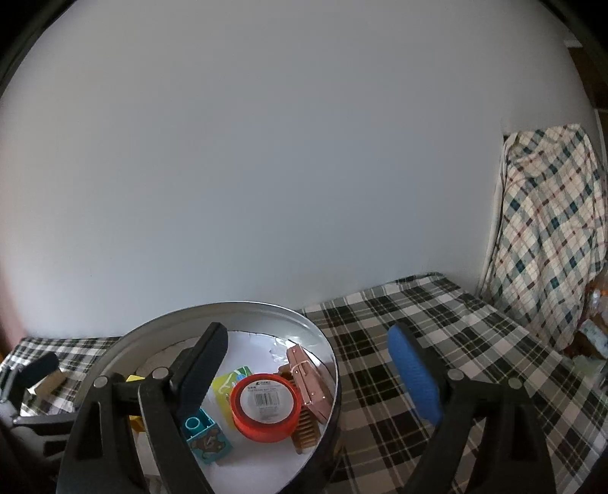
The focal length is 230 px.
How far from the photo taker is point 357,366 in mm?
238

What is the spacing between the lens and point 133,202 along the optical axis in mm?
275

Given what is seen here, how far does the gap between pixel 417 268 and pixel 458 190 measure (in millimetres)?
177

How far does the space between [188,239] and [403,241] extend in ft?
1.13

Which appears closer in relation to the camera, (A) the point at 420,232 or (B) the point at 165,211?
(B) the point at 165,211

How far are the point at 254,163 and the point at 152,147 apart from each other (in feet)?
0.53

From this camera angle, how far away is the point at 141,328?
0.758ft

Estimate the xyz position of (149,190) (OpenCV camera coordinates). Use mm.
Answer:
(-229, -104, 275)

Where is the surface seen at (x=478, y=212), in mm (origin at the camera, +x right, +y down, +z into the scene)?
(367, -104, 390)

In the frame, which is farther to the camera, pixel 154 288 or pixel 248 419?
pixel 154 288

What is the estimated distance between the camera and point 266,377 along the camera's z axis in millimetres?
169

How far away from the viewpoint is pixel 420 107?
0.30 meters

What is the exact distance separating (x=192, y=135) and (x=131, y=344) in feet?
0.95

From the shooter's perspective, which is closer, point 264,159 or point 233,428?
point 233,428

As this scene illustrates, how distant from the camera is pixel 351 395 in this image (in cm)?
20.0

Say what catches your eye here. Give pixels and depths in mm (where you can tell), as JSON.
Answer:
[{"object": "teal block", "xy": [205, 440], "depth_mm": 123}, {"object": "red tape roll", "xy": [263, 404], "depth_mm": 145}, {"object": "wooden comb", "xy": [304, 429], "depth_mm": 150}, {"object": "plaid cloth", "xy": [436, 342], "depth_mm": 243}, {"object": "copper-coloured box", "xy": [310, 374], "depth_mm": 169}, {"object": "green packet", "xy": [227, 384]}]

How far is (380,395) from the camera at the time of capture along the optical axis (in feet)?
0.63

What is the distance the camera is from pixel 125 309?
31.7 centimetres
